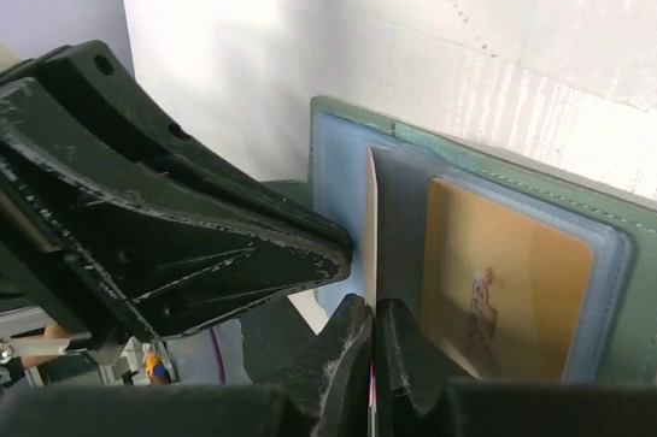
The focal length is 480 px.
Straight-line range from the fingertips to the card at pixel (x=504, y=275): 1.7 in.
